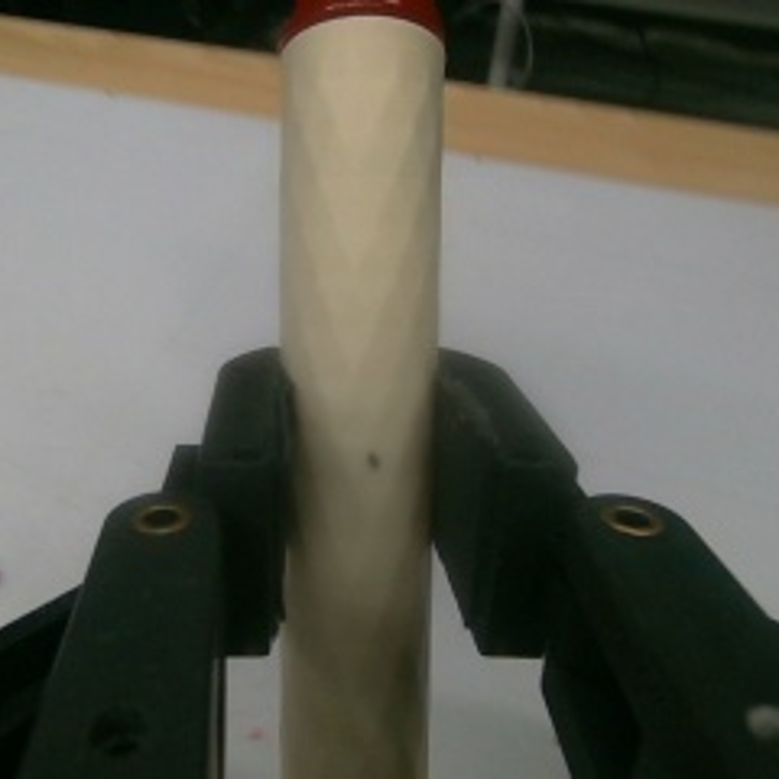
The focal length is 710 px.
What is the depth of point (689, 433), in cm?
22.9
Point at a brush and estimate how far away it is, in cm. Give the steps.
Location: (358, 326)
Endpoints: (298, 397), (431, 398)
Apparent size = √((431 − 298)² + (398 − 397)²) = 133 px
Physical size ≈ 1.7 cm
Distance from the camera = focal length × physical size / apparent size = 710 × 1.7 / 133 = 9.1 cm
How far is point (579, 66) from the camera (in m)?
1.564
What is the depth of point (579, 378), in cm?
24.5
